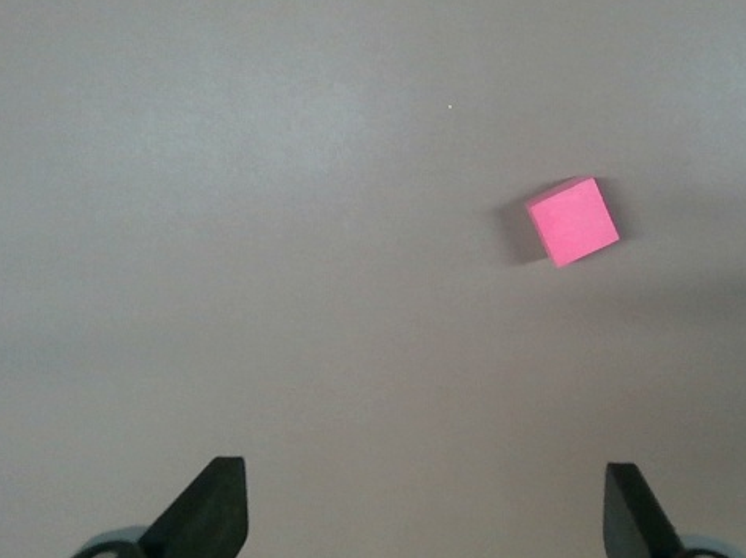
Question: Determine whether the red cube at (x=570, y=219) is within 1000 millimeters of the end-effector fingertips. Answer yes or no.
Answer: Yes.

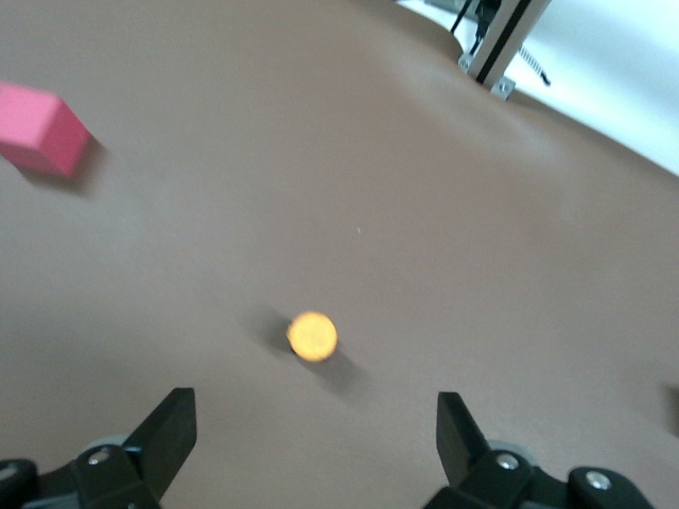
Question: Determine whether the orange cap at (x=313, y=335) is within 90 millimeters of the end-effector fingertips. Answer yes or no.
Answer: No.

